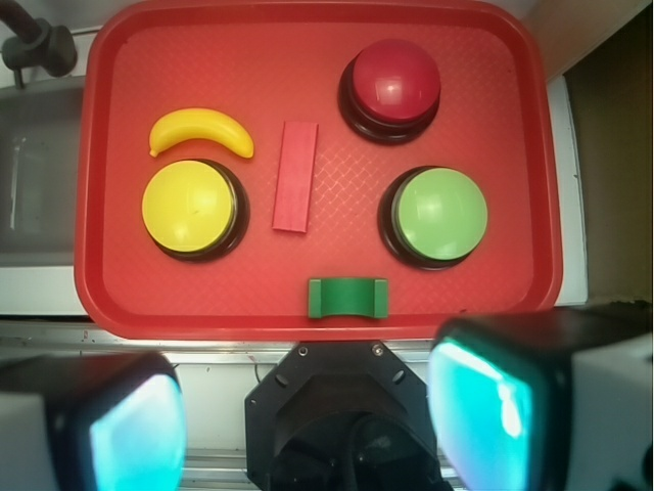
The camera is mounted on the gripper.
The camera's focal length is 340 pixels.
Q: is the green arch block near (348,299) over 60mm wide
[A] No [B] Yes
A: [A]
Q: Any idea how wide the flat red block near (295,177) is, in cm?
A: 2.8cm
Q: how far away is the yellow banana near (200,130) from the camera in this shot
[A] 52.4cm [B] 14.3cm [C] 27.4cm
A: [C]
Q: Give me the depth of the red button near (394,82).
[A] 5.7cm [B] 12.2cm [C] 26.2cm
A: [C]
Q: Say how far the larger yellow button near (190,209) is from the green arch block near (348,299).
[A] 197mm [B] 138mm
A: [B]
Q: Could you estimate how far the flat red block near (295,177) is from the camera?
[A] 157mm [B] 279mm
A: [B]
